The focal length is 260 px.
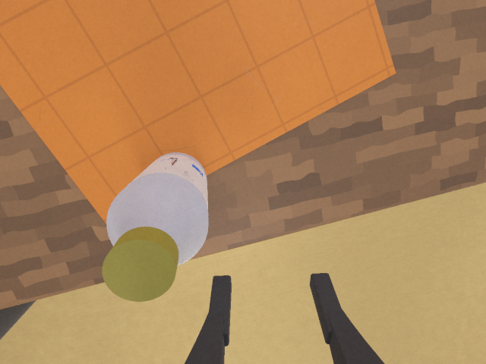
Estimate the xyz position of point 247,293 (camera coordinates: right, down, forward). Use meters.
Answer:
(0.018, 0.478, 1.095)

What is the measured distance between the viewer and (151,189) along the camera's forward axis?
0.462ft

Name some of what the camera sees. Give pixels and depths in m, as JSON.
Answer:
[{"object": "bottle", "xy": [155, 217], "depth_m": 0.127}]

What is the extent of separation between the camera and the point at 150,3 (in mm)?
217

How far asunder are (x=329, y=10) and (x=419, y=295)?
1448 mm

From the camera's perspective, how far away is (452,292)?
126.3 centimetres

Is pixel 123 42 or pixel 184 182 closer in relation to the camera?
pixel 184 182

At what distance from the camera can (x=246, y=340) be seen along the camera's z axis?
1.157 meters

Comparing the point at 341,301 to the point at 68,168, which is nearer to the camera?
the point at 68,168

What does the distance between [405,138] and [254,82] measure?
7.04 inches

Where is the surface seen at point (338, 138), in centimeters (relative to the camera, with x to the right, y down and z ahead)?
(10.1, -4.6, 27.2)

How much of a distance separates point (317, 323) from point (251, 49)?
4.191 ft

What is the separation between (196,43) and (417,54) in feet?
0.731

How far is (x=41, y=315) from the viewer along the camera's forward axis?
988 millimetres

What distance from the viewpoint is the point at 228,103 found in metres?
0.246

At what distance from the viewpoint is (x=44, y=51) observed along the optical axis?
8.45 inches

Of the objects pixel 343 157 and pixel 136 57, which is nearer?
pixel 136 57

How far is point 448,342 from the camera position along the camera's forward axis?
4.415ft
